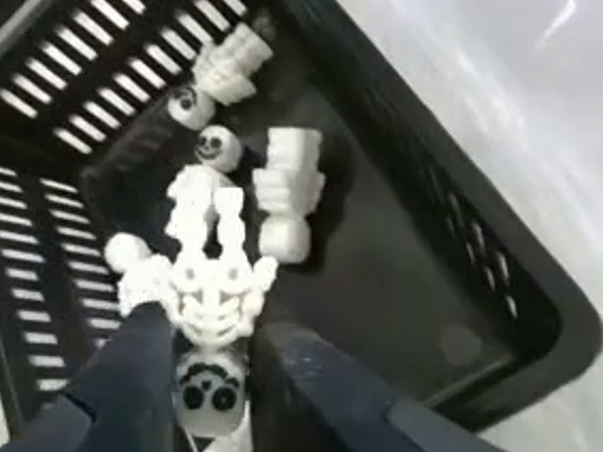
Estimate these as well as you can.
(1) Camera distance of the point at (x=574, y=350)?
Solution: 105 millimeters
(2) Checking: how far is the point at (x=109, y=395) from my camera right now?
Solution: 72 millimeters
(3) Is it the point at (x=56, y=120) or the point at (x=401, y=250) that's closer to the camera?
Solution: The point at (x=401, y=250)
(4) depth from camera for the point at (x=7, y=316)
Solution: 166 millimeters
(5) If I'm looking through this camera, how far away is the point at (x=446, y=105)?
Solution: 188 millimeters
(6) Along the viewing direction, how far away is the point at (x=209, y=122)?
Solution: 213 millimeters
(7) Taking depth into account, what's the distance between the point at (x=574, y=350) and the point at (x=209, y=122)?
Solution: 135 millimeters
